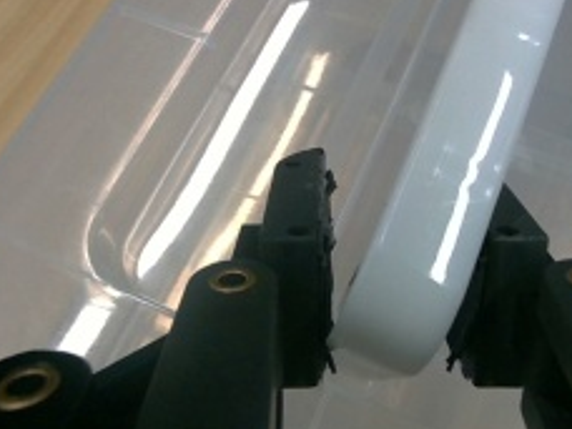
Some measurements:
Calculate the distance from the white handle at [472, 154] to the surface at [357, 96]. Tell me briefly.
Estimated: 24.9 cm.
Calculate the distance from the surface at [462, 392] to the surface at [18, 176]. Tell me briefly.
Estimated: 28.4 cm.
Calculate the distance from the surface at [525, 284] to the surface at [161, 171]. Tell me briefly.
Estimated: 27.7 cm.
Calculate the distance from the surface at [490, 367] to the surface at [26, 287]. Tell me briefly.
Estimated: 29.2 cm.
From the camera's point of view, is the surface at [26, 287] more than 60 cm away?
no
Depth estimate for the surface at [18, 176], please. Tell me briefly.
I'd say 34.6 cm.
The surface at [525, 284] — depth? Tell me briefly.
The camera is 8.0 cm from the surface at [525, 284].
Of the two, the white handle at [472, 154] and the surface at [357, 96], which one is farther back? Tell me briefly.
The more distant is the surface at [357, 96].
